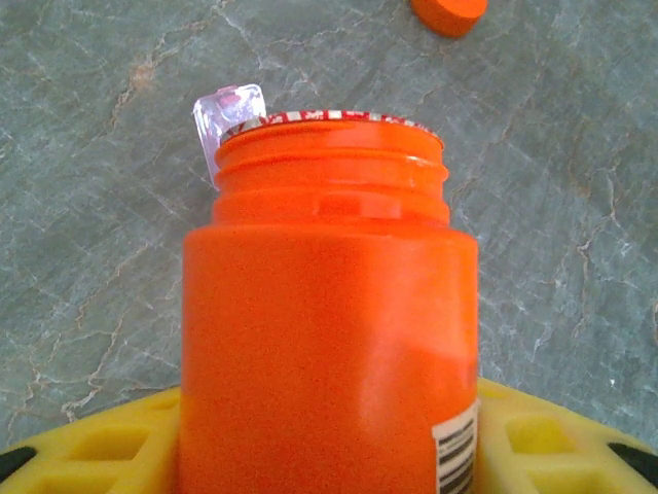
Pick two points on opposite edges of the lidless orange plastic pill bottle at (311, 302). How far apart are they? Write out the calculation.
Actual size: about 4.7 cm
Edges: (183, 302), (476, 302)
Size in pixels = 476 - 183 = 293 px
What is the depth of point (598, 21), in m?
0.35
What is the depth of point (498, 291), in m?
0.23
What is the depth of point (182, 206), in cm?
18.4
